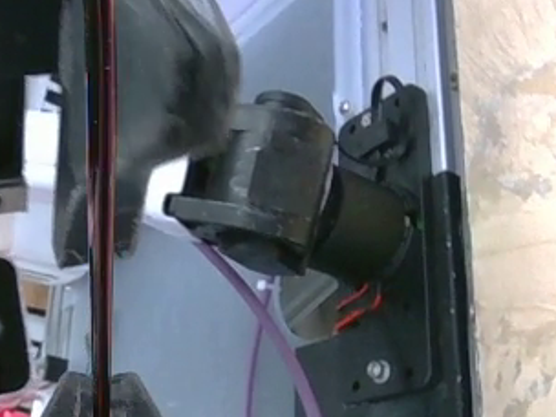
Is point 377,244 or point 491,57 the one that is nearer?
point 377,244

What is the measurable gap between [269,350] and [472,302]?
16.7 cm

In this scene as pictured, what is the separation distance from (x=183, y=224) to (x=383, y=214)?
0.122 m

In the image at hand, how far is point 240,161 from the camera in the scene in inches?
16.49

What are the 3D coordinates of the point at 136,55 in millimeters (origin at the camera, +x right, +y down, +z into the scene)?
(-23, -24, 129)

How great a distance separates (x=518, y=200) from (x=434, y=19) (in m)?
0.158

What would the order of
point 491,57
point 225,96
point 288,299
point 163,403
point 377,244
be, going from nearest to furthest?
point 225,96, point 377,244, point 491,57, point 288,299, point 163,403

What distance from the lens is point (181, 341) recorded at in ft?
2.264

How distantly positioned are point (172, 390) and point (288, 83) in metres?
0.275

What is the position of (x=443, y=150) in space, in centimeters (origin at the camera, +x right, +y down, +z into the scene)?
(9.6, -3.3, 51.6)

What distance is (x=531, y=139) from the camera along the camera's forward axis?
1.545 feet

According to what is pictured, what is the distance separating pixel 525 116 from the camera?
0.478 metres

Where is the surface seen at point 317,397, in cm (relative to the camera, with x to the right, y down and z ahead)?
(2.4, 12.4, 52.5)

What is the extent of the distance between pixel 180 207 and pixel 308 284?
16.3 cm

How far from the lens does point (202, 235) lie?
17.15 inches

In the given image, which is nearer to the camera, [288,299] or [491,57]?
[491,57]

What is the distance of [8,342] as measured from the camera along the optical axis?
0.739 feet

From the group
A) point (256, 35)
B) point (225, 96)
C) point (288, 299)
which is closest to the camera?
point (225, 96)

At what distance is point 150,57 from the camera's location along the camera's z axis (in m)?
0.125

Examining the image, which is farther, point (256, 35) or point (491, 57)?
point (256, 35)

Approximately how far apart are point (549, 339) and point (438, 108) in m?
0.174

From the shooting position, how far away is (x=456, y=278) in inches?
18.70

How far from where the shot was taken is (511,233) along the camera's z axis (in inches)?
18.06
